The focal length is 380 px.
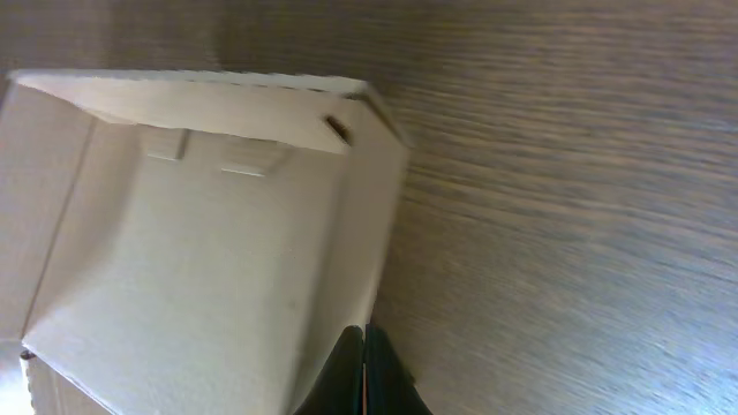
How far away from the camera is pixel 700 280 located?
133mm

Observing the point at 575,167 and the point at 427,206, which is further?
the point at 427,206

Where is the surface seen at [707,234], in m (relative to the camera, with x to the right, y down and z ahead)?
(0.120, 0.010, 0.130)

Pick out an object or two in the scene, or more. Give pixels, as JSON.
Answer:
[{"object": "lid", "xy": [220, 265]}]

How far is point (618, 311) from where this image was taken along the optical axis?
147 millimetres

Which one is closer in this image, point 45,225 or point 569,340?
point 569,340

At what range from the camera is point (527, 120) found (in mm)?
152

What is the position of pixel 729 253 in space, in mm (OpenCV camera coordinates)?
(125, 16, 128)

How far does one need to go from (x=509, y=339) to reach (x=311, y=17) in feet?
0.607

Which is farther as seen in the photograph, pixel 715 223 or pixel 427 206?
pixel 427 206

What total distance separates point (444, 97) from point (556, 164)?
0.055m

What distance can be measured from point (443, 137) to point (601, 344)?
109 mm

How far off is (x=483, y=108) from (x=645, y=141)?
0.195 ft

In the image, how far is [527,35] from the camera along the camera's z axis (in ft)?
0.480

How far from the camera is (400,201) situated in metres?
0.185

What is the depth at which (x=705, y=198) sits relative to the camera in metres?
0.129

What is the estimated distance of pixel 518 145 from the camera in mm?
155

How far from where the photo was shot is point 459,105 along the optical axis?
0.164 m
